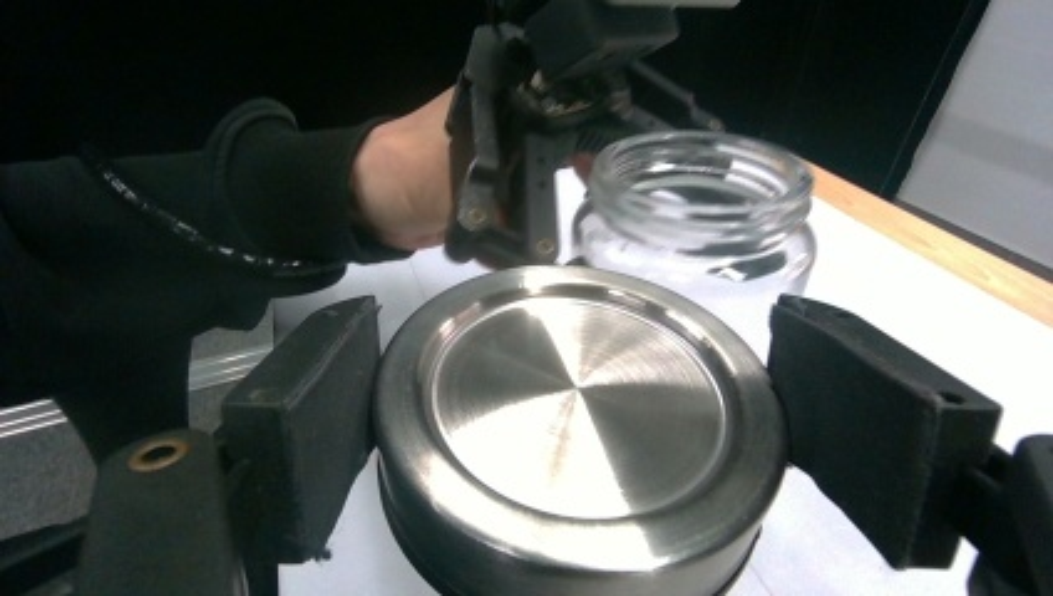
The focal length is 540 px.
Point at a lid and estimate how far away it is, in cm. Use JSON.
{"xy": [582, 435], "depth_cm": 7.8}
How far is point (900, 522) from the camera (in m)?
0.069
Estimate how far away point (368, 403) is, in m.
0.085
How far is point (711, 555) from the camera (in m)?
0.066
